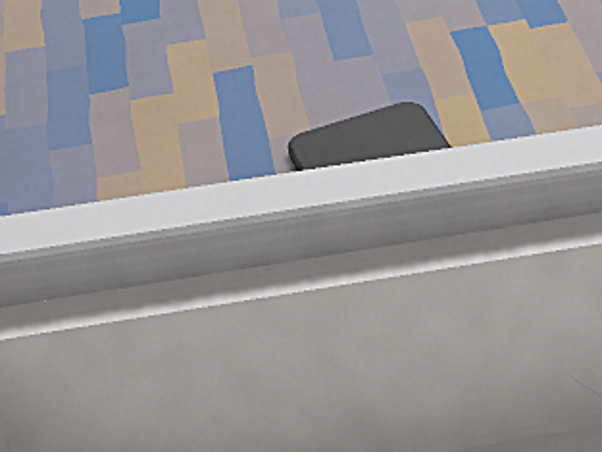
(1) depth of point (402, 116)
Use cm. No need to be exact.
Solution: 79 centimeters
(2) From where this photo was taken, how far away is point (97, 147) in cm? No need to be exact.
Solution: 81 centimeters
(3) Tell me which of point (422, 106) and point (502, 391) sits nearer to the lens.
Solution: Point (502, 391)
